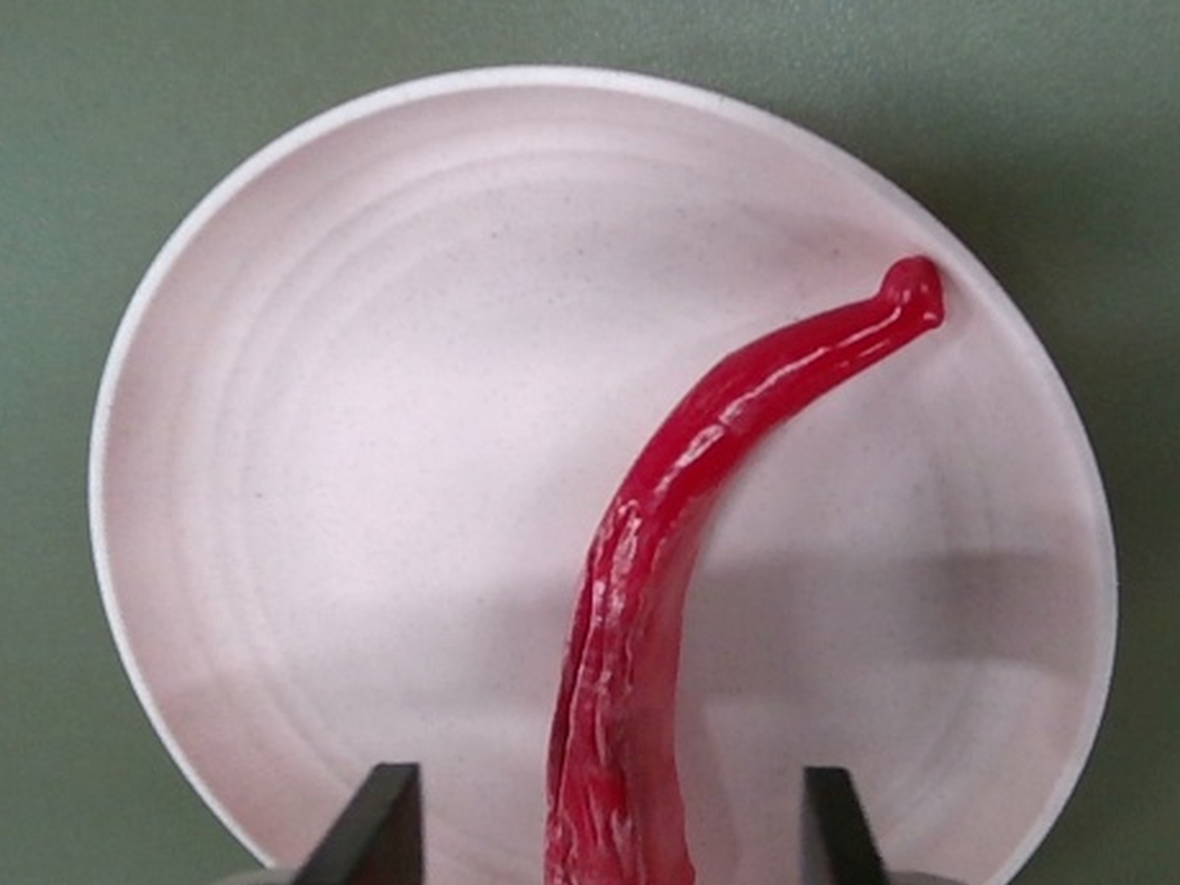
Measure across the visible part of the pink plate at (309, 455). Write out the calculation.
True size ≈ 19.8 cm
Opposite edges: (172, 239), (1038, 845)
Size in the image = √((1038 - 172)² + (845 - 239)²) = 1057 px
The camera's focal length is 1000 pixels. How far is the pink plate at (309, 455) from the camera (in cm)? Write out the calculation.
Distance from the camera = focal length · true size / size in the image = 1000 · 19.8 / 1057 = 18.7 cm
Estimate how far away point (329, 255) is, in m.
0.185
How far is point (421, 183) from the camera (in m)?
0.179
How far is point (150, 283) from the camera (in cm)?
18.1
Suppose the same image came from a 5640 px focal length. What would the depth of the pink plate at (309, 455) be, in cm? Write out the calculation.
Distance from the camera = focal length · true size / size in the image = 5640 · 19.8 / 1057 = 105.6 cm
